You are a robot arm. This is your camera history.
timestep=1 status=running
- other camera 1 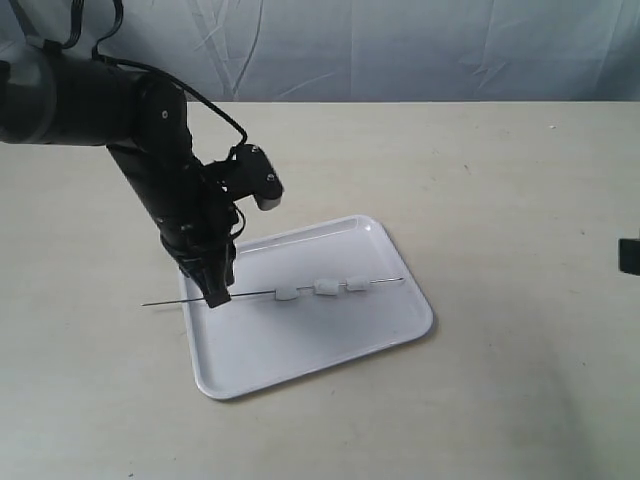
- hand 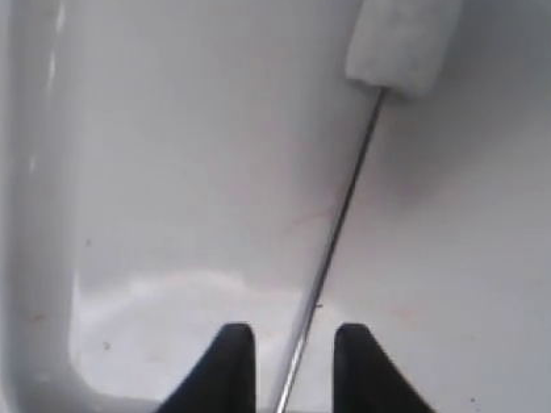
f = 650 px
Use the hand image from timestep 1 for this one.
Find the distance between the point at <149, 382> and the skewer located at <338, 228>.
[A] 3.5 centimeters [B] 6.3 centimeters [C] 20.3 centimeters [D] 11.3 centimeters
[B]

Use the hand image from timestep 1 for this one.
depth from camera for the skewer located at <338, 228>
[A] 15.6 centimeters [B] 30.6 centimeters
[A]

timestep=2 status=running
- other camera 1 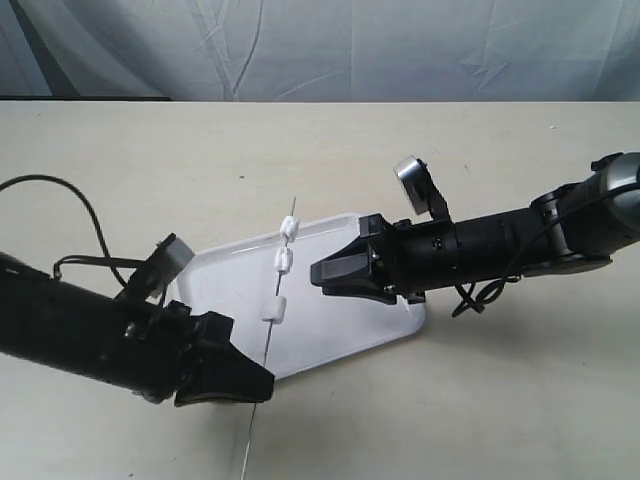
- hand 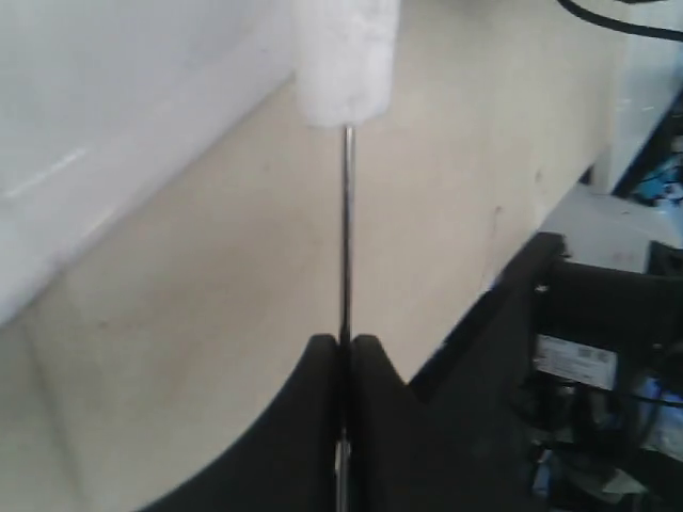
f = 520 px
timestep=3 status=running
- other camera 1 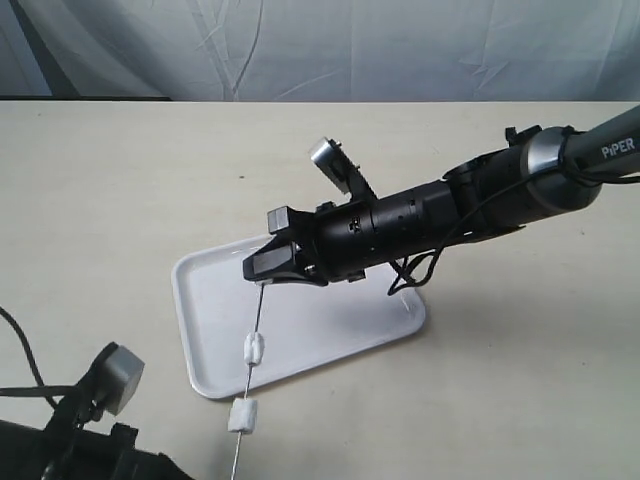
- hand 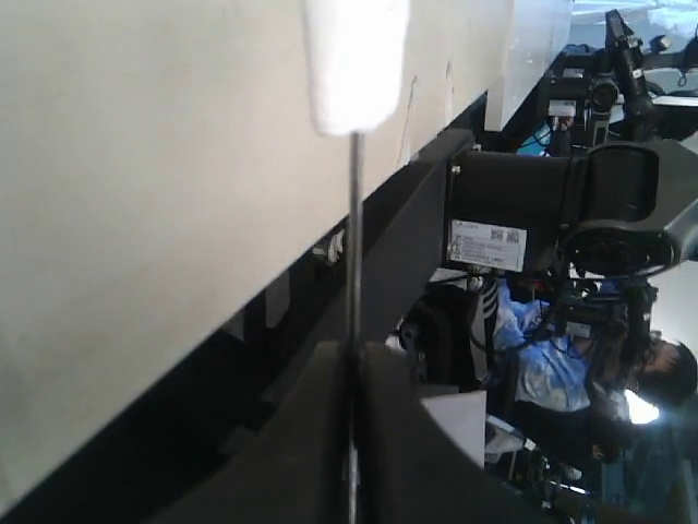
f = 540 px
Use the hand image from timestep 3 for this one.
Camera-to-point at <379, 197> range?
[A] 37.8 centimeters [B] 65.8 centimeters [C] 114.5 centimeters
[A]

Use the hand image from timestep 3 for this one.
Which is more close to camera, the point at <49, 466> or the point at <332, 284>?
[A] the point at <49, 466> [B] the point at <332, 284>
[A]

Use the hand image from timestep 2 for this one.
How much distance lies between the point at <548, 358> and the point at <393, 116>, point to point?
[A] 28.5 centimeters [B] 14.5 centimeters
[A]

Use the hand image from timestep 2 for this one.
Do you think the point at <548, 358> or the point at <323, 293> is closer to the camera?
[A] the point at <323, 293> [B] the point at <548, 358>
[A]

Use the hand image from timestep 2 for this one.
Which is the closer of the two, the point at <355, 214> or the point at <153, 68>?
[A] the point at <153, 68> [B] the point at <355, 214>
[A]

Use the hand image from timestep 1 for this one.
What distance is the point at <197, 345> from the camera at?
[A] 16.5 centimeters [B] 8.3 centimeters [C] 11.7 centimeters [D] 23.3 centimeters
[A]

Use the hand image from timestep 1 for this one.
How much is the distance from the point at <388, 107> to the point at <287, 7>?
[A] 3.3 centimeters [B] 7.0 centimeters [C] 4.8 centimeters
[A]

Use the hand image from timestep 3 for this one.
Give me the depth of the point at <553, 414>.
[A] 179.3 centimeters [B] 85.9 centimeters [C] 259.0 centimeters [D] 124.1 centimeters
[A]

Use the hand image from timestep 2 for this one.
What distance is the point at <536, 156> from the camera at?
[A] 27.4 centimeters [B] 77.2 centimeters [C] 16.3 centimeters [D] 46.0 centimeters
[D]

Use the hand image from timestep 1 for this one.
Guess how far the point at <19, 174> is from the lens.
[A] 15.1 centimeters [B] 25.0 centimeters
[A]

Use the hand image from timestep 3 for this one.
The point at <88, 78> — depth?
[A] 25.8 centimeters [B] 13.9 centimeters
[B]

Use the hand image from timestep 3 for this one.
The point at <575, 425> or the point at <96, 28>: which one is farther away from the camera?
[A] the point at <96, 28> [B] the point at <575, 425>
[B]

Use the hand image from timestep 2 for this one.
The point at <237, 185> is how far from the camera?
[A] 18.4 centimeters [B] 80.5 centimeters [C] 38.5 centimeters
[A]

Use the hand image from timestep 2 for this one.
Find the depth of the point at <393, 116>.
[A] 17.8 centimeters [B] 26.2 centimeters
[B]

